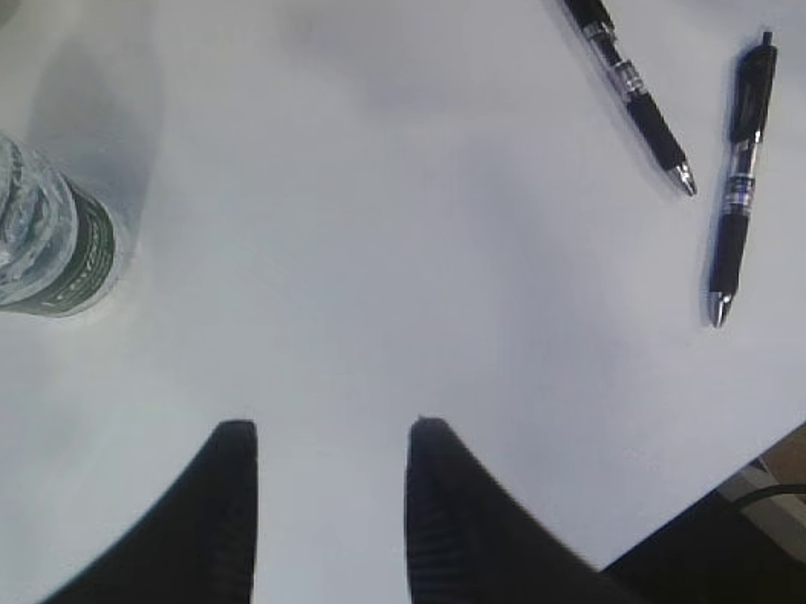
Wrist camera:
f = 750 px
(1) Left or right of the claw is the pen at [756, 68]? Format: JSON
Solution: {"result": "right"}
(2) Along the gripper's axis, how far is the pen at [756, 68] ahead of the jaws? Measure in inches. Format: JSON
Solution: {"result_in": 11.1}
